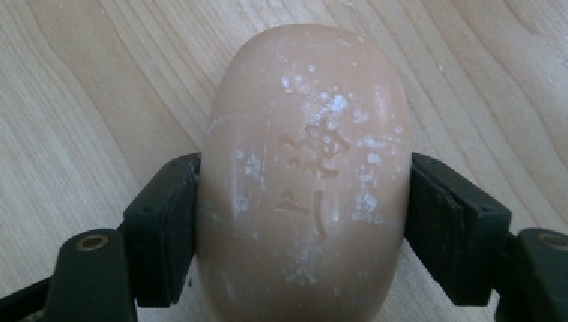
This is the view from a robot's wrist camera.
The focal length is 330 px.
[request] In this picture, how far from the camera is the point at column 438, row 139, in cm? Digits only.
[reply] 11.0
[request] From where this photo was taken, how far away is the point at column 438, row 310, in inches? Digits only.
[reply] 4.2
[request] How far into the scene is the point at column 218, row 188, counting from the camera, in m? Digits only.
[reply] 0.076
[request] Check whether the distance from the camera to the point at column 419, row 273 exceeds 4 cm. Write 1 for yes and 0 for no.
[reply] 1
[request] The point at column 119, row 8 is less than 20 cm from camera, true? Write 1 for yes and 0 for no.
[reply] 1
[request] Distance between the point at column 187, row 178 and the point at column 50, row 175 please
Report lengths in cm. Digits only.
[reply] 6.2
